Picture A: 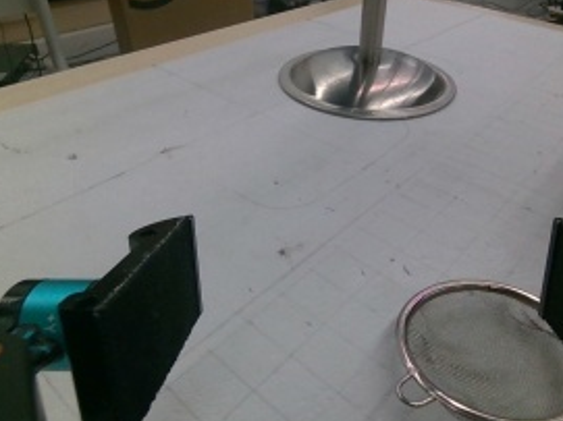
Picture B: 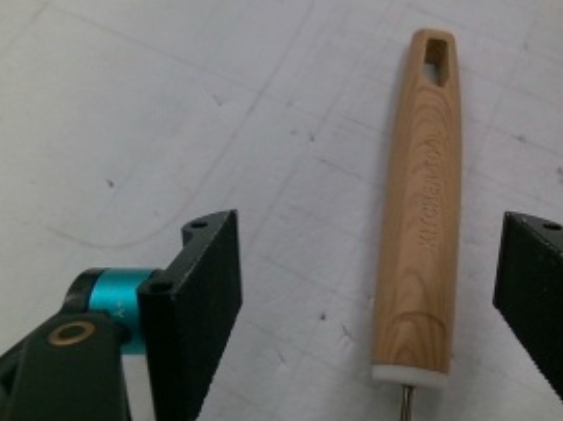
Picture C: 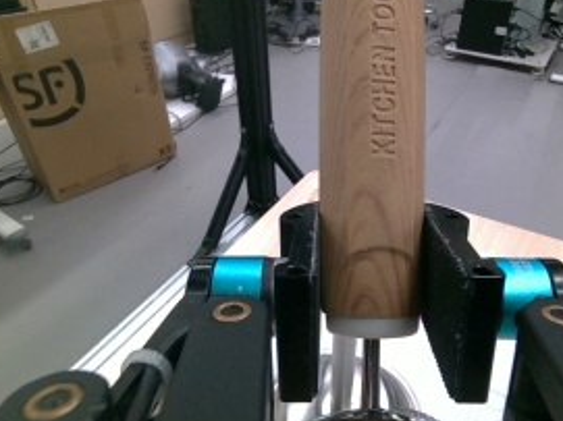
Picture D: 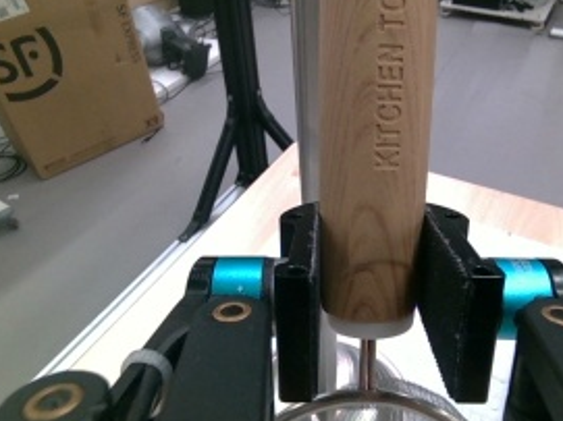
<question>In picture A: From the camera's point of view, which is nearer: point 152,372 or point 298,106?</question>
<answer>point 152,372</answer>
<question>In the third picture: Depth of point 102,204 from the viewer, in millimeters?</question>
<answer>1775</answer>
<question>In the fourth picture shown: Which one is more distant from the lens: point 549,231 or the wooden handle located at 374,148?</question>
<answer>point 549,231</answer>
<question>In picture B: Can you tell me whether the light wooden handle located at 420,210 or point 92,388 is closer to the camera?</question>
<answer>point 92,388</answer>
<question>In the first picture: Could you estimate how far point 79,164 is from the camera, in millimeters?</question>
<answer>283</answer>
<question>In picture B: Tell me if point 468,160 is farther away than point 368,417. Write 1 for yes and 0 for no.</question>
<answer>1</answer>
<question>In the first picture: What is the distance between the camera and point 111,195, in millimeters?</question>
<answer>257</answer>
